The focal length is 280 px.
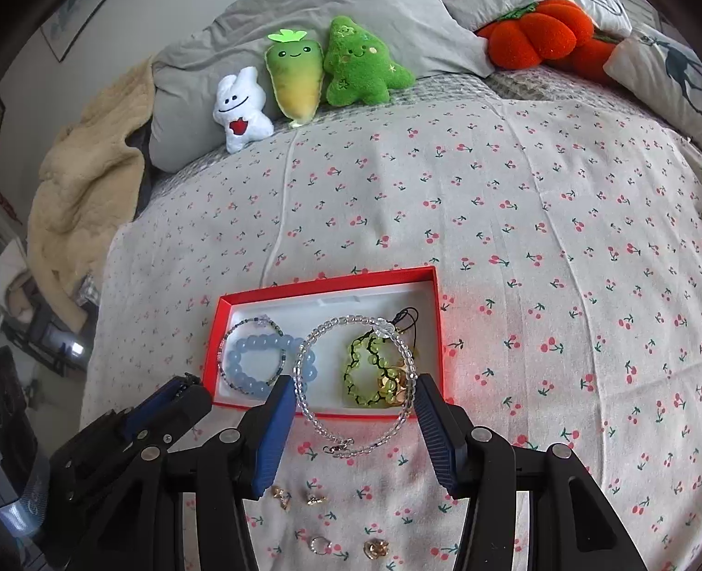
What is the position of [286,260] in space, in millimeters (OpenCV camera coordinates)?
(-68, -27, 294)

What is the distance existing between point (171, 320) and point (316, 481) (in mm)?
276

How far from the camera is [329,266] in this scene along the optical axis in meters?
0.264

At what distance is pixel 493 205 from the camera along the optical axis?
25.2 centimetres

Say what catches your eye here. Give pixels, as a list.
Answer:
- clear bead bracelet (355, 381)

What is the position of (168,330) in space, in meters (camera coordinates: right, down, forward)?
(-0.243, 0.054, 0.316)

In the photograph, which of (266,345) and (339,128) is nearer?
(266,345)

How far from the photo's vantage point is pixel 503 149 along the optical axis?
266 millimetres

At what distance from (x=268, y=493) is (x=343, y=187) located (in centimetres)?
31.6

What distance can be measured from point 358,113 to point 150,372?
50.9cm

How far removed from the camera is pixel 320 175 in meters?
0.333

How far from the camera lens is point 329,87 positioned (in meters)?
0.442

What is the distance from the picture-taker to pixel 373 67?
0.393 m

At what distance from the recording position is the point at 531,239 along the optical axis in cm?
22.2

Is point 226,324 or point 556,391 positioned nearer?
point 556,391

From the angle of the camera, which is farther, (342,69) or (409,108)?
(342,69)

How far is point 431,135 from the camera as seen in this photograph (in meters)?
0.298

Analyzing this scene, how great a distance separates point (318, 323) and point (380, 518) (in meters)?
0.150
